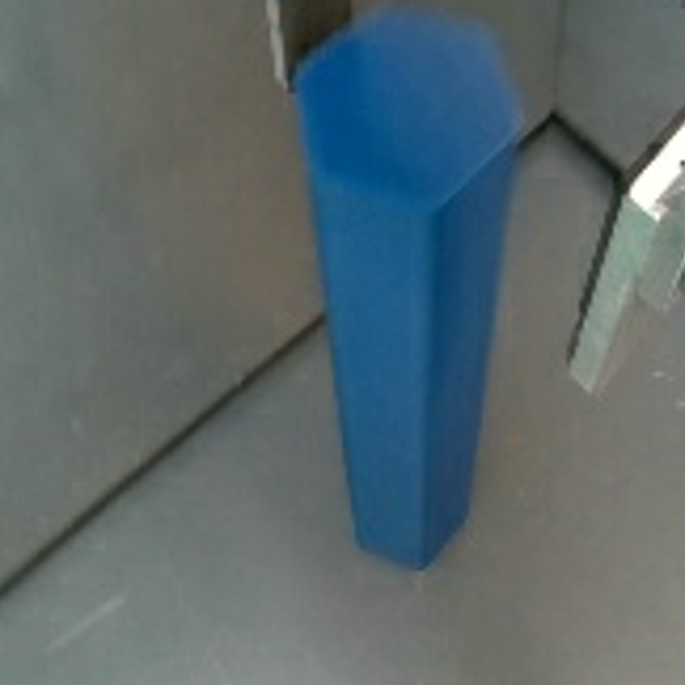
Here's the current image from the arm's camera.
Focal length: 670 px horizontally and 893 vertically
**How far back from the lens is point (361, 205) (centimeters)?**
13.4 centimeters

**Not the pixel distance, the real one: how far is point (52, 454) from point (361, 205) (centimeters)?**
17.6 centimeters

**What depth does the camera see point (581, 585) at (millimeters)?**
244 millimeters

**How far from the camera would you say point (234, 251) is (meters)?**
0.280 meters

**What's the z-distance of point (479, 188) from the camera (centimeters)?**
13.5 centimeters

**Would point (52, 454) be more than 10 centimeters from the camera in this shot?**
yes

